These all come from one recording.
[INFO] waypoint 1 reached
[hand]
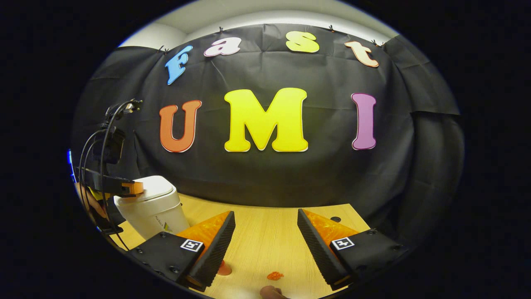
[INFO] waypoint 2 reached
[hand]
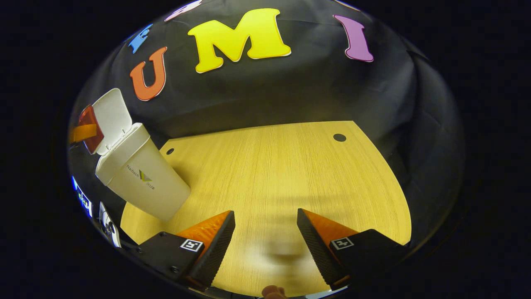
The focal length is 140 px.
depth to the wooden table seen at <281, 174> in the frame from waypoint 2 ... 0.413m
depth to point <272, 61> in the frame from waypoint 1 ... 0.553m
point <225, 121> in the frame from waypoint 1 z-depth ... 0.573m
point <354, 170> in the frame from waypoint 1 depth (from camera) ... 0.543m
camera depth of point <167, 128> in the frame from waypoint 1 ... 0.606m
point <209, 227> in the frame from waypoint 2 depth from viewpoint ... 0.100m
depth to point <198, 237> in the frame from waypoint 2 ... 0.079m
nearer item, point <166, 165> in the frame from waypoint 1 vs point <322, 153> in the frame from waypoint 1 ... point <322, 153> in the frame from waypoint 1
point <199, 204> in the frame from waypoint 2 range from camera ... 0.353m
